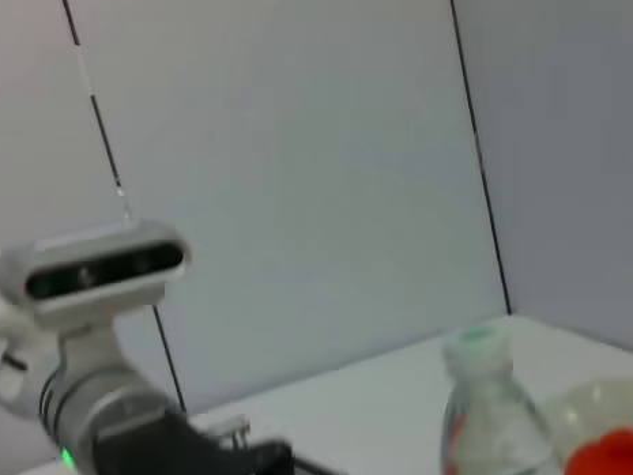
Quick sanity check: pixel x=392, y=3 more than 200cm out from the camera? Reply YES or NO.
NO

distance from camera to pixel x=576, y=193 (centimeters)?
81cm

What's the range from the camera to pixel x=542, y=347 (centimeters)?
86cm

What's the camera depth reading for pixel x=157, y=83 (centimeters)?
85cm

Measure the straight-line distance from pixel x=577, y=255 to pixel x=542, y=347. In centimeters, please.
10cm

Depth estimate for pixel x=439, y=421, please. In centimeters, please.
74cm

